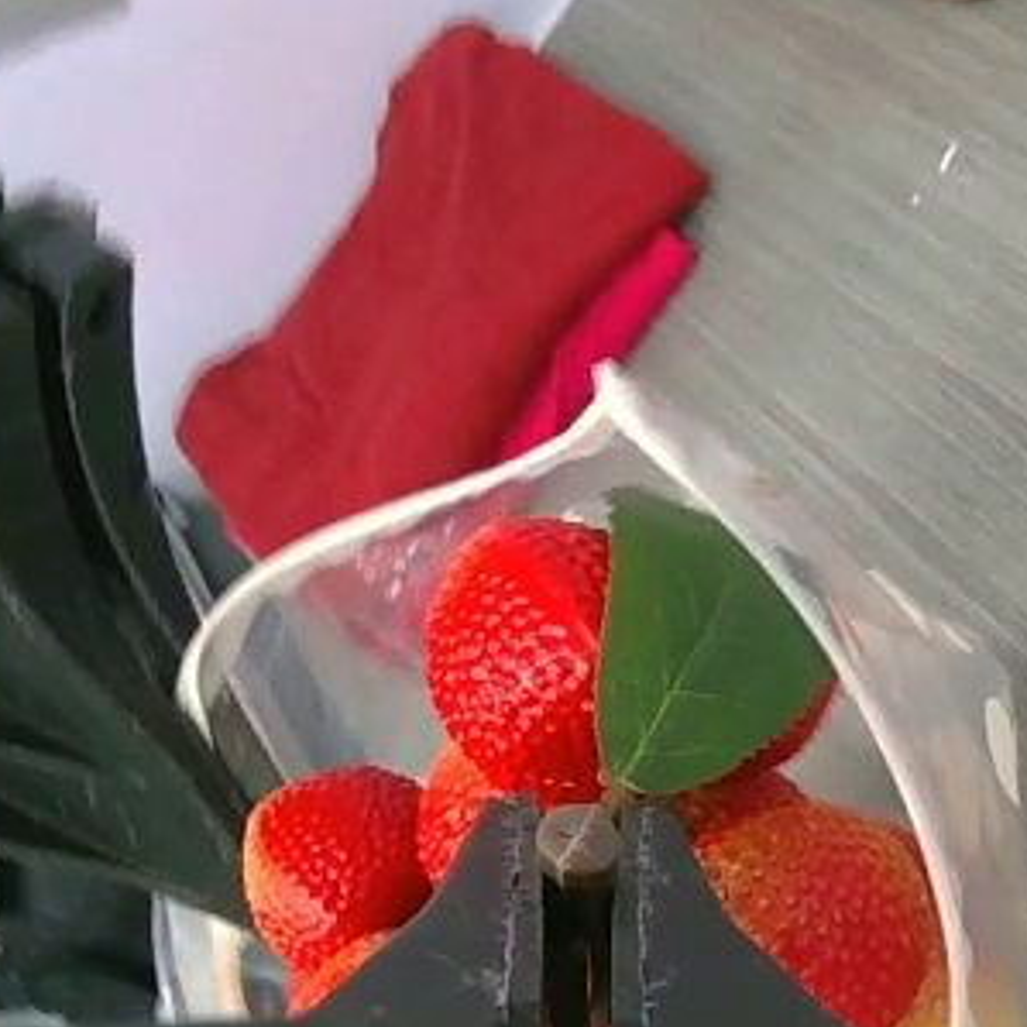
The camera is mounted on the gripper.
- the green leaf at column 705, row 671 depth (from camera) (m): 0.156
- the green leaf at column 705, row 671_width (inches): 1.1
